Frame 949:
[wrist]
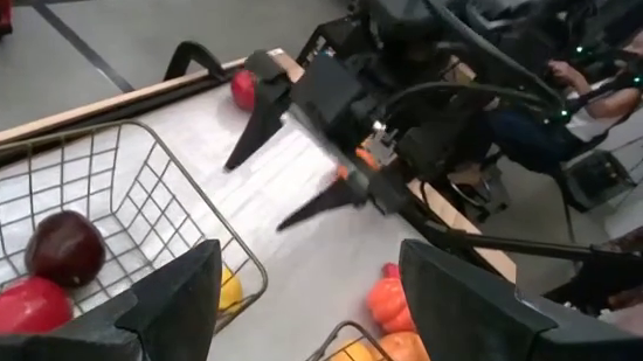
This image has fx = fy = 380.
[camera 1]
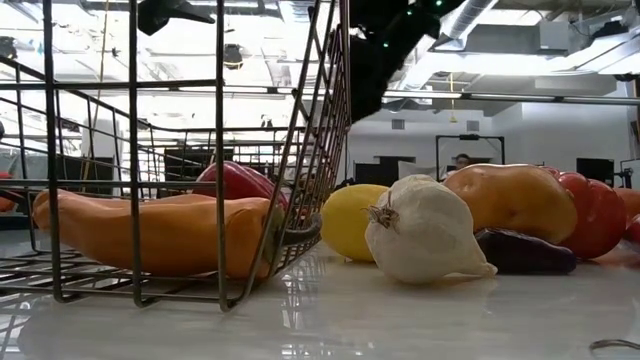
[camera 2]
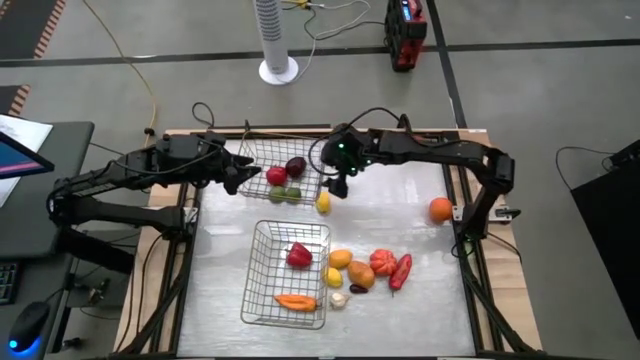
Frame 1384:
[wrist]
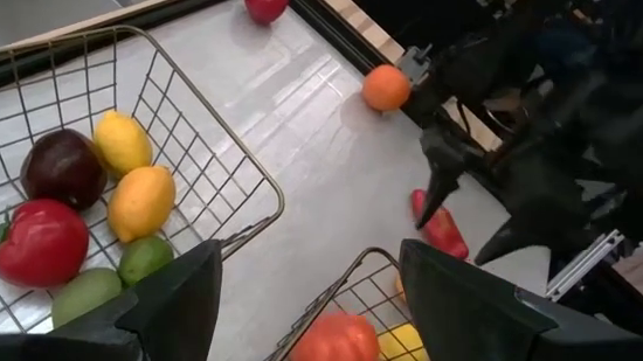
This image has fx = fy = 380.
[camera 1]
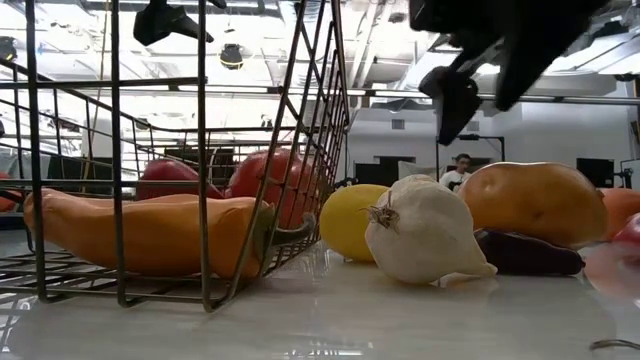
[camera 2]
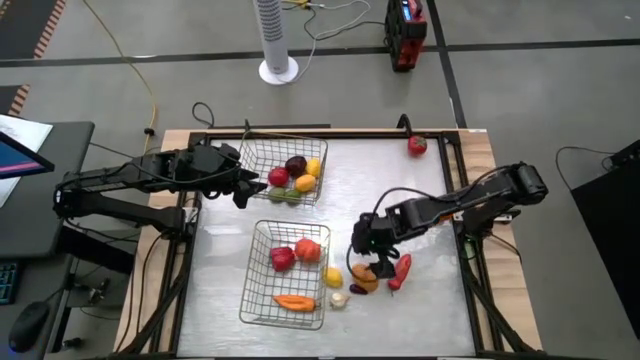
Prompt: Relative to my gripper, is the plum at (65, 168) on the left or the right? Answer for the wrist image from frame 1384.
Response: left

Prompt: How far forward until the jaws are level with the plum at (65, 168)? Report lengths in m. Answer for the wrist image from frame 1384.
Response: 0.207 m

